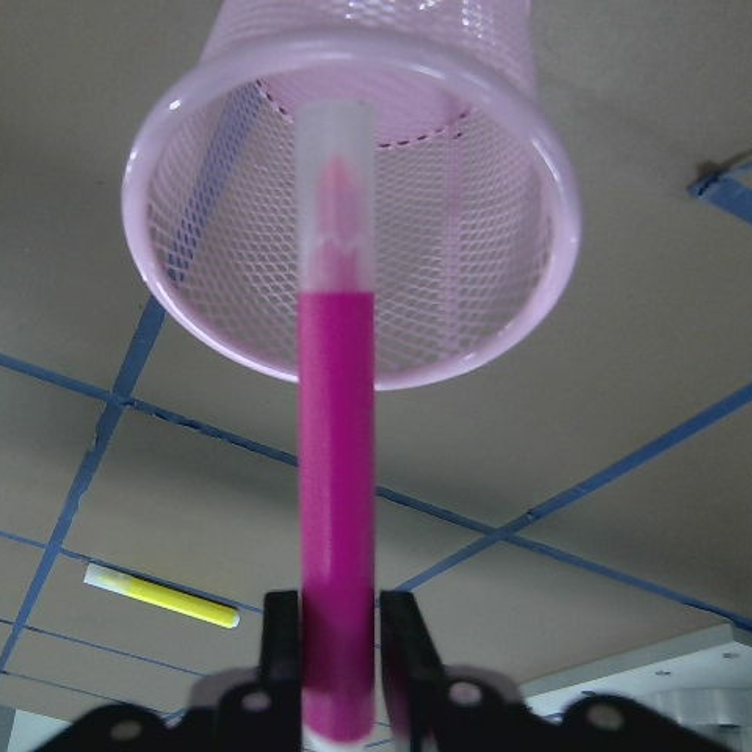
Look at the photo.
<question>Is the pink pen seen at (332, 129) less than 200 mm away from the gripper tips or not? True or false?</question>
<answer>true</answer>
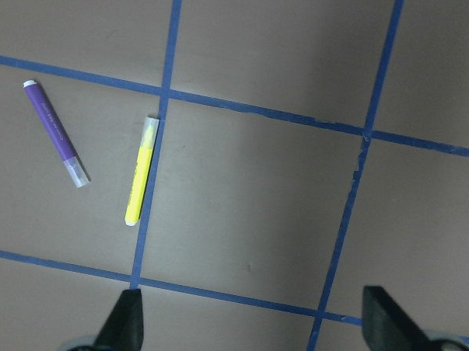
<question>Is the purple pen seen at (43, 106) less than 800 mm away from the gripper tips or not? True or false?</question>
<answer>true</answer>
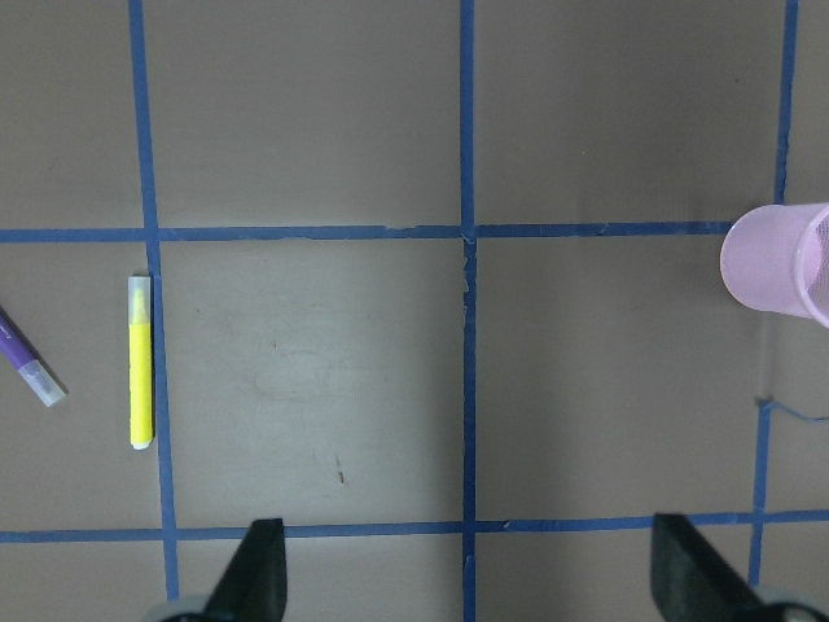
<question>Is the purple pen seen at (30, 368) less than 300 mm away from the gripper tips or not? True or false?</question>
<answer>false</answer>
